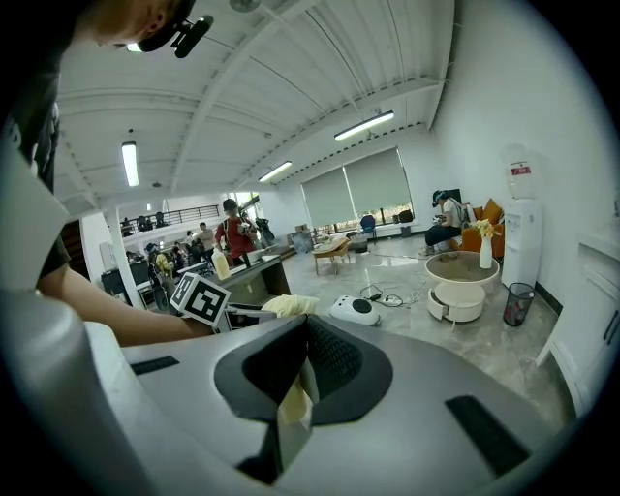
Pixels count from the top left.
Prompt: Depth estimate for point (298, 213), please. [cm]
Response: 518cm.

Prompt: Is point (294, 207) at less than 230cm from the camera?
Response: No.

Prompt: distance from camera to point (245, 311) in cm?
Response: 25cm.

